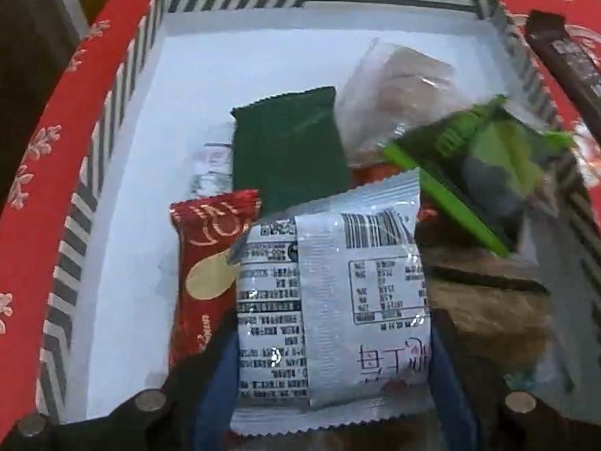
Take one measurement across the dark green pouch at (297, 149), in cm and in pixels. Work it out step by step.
Real size ≈ 4.6 cm
Edge pixels: (233, 162), (340, 142)
Size in pixels = √((340 - 233)² + (162 - 142)²) = 109 px
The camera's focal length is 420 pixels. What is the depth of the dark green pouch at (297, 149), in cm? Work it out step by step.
Depth = focal length · real size / size in pixels = 420 · 4.6 / 109 = 17.7 cm
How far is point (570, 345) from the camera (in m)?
0.166
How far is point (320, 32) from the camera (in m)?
0.256
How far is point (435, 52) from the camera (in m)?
0.253
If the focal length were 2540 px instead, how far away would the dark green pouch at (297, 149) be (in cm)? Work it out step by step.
Depth = focal length · real size / size in pixels = 2540 · 4.6 / 109 = 107.2 cm
